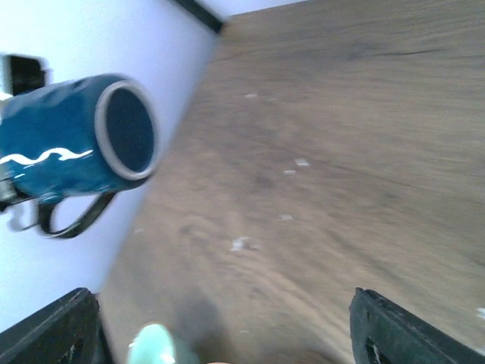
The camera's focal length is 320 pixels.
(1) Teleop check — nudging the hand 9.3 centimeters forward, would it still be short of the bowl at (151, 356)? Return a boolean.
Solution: true
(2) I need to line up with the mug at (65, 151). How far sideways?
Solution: 10.2 centimeters left
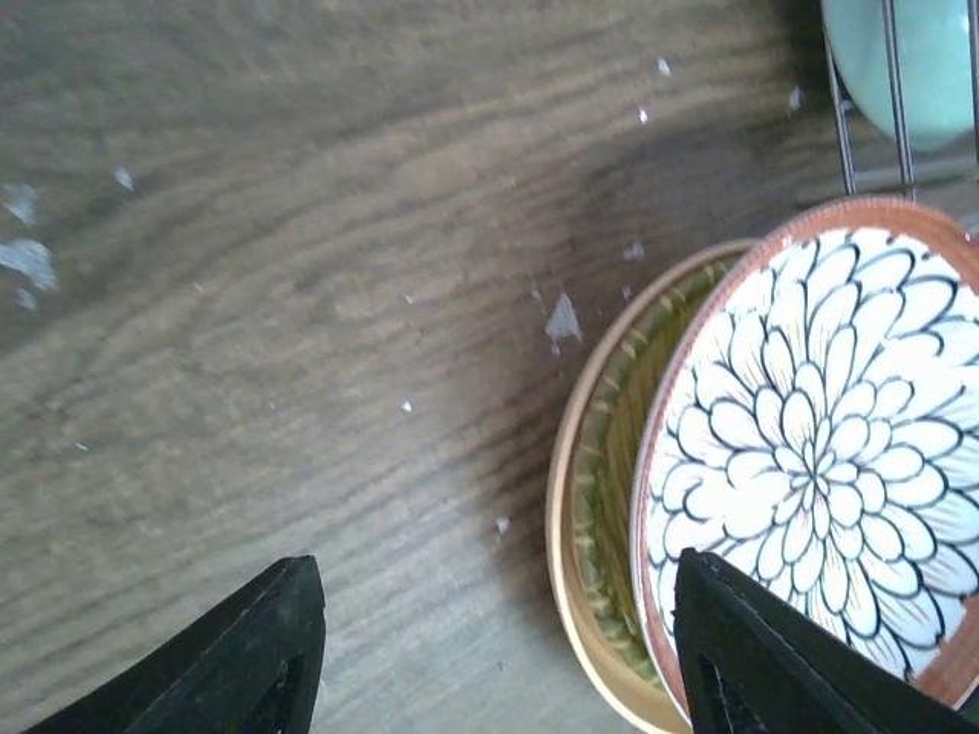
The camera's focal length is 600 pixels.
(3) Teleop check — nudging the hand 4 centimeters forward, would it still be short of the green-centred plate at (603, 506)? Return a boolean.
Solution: true
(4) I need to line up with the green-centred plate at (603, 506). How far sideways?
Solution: 3.5 centimeters right
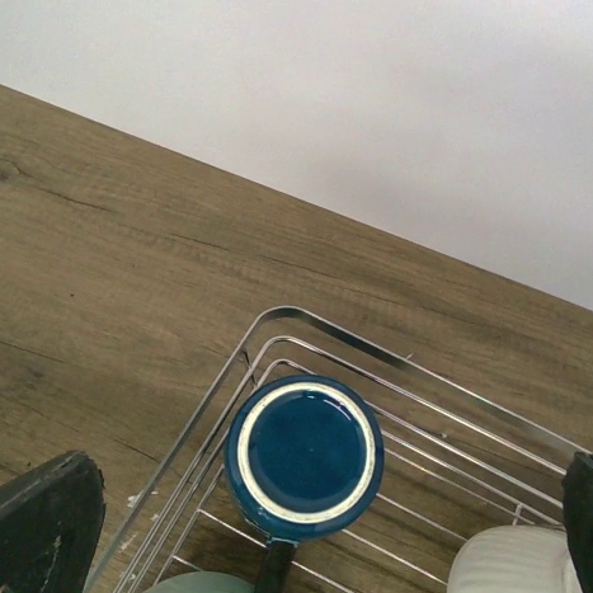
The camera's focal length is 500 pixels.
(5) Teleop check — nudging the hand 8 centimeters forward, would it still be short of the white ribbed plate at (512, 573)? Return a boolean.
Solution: true
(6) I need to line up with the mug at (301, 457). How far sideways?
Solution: 1.5 centimeters left
